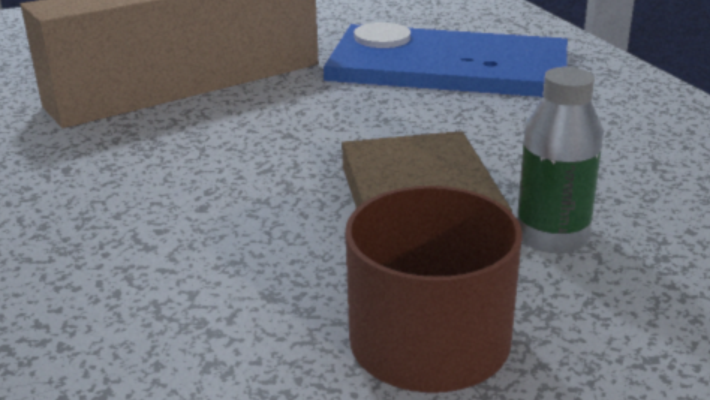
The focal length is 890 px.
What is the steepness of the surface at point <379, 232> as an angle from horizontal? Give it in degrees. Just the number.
90
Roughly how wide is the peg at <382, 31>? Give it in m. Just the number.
0.055
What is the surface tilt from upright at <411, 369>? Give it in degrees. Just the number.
1
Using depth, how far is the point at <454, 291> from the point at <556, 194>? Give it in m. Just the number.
0.151
